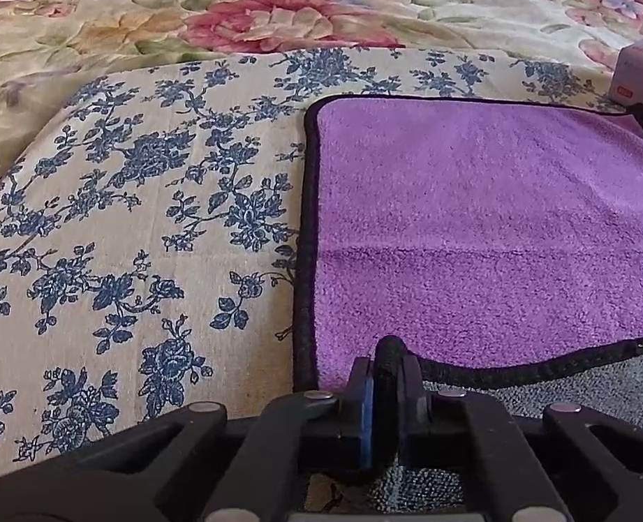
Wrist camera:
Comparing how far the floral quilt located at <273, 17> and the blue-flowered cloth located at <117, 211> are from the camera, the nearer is the blue-flowered cloth.
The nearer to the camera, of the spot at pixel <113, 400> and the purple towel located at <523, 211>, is the spot at pixel <113, 400>.
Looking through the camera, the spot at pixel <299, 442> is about 3.4 inches away.
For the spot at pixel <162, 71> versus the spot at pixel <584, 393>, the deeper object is the spot at pixel <162, 71>.
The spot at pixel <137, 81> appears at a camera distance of 16.5 inches.
